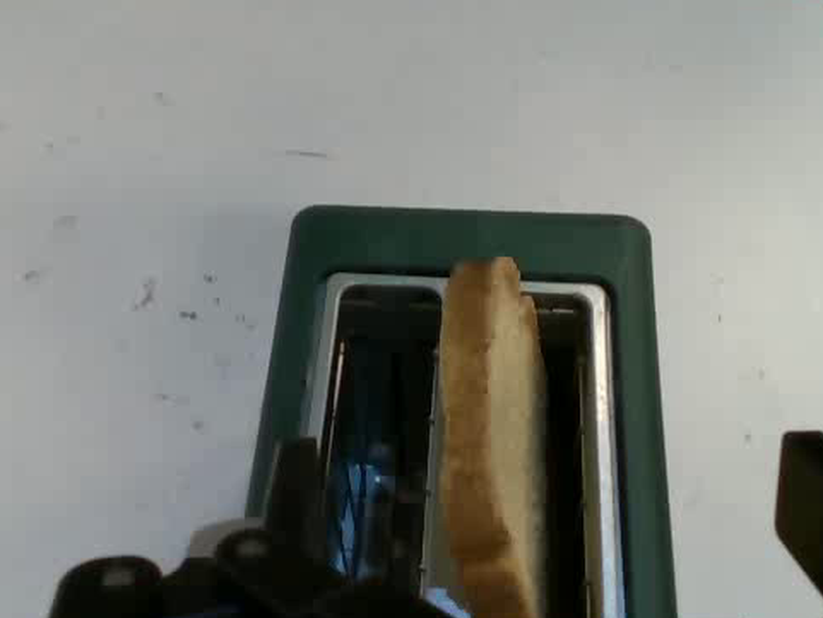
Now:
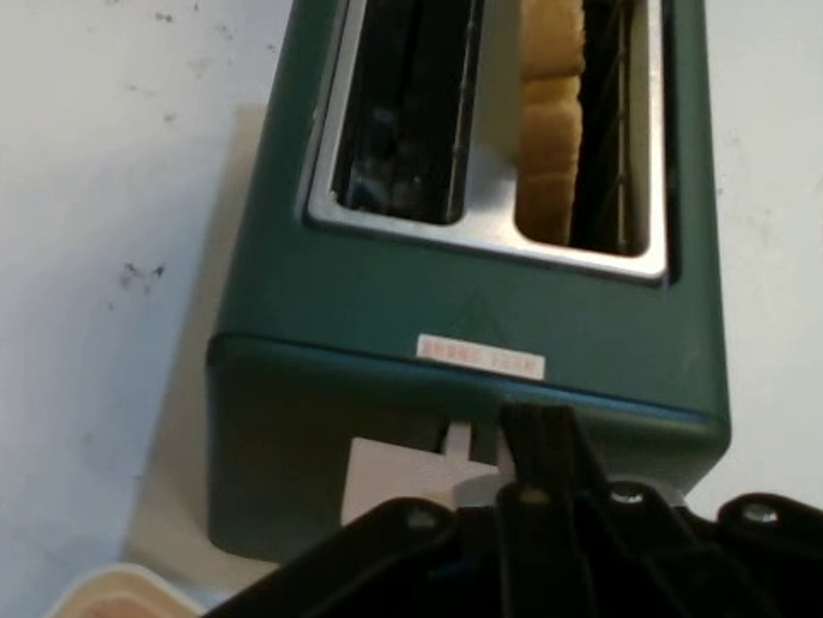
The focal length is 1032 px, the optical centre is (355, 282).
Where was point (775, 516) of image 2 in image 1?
out of view
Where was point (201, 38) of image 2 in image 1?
[223, 332]
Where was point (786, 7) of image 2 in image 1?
[802, 211]
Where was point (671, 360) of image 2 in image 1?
out of view
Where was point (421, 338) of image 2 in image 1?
out of view
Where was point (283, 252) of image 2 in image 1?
out of view
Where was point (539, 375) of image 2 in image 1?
out of view
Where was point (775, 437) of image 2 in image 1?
out of view
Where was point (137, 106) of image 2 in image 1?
[167, 416]
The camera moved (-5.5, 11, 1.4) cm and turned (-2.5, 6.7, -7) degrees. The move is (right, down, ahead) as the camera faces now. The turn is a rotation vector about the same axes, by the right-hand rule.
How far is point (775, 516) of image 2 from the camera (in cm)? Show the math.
Match in image 1: out of view, so can't triangulate
Depth by eye: about 13.6 cm
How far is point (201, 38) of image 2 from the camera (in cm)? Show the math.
Match in image 1: (223, 332)
Lens distortion: small
Without the rotation = (223, 332) rotated by (2.5, -6.7, 7) degrees = (96, 263)
Parallax in y = 263 - 38 = 225 px
Pixels from centre = 263 - 282 = -19 px
Depth = (focal length * move down - pixels from centre * move ahead) / parallax = (1032 * 11 - (-19) * 1.4) / 225 = (11352 - (-26.6)) / 225 = 11378.6 / 225 = 50.6 cm
